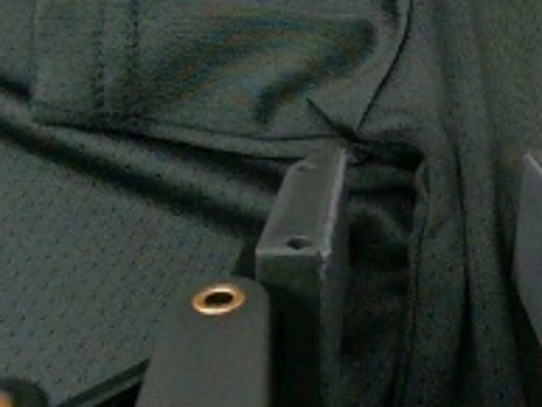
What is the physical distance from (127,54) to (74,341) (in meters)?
0.06

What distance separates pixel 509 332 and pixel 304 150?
2.12 inches

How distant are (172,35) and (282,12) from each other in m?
0.03

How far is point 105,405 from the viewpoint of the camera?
0.228 ft

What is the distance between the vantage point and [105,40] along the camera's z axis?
5.49 inches

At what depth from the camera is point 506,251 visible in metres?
0.10

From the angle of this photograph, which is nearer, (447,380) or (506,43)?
(447,380)

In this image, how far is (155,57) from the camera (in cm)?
13.6

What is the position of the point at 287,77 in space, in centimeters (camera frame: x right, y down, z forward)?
(0.4, -2.8, 13.4)

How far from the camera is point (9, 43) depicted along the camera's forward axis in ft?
0.51

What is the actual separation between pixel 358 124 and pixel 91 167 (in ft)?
0.18

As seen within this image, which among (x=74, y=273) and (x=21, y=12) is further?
(x=21, y=12)

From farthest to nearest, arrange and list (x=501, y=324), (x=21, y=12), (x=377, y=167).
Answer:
(x=21, y=12) > (x=377, y=167) > (x=501, y=324)

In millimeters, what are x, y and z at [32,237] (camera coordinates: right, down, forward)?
(-45, 6, 127)

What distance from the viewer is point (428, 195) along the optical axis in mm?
110

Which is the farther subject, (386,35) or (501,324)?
(386,35)

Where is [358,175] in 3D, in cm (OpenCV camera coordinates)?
(1.7, -0.6, 11.8)

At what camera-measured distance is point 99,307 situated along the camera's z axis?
11.7cm

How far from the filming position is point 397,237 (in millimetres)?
109

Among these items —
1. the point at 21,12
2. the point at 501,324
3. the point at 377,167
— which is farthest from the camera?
the point at 21,12

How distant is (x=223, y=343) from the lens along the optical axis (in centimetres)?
6.4

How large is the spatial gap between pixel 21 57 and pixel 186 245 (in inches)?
2.56

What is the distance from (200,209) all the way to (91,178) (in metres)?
0.03
